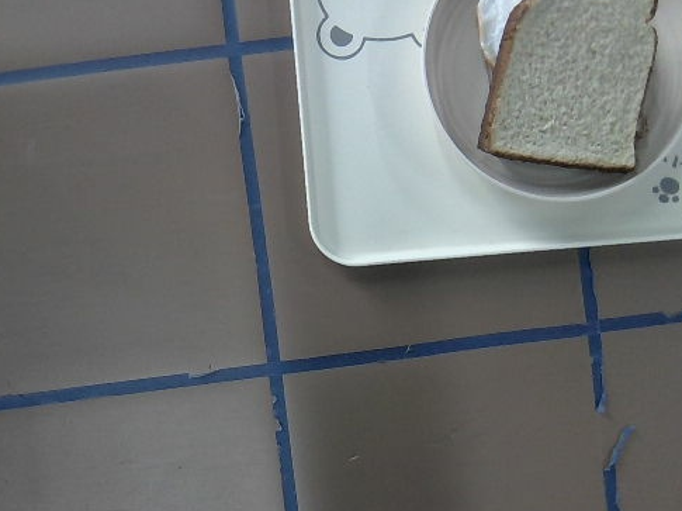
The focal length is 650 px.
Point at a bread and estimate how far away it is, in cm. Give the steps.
Pixel: (573, 71)
Opposite edges: (499, 52), (647, 79)
Size in pixels = sqrt((647 - 499)^2 + (79 - 52)^2) = 150 px
Physical size: about 10.6 cm
Depth = focal length * physical size / size in pixels = 650 * 10.6 / 150 = 45.9 cm
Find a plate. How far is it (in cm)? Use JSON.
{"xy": [452, 71], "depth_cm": 48.0}
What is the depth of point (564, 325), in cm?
48.2
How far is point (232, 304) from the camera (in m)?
0.48
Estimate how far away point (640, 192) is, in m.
0.49
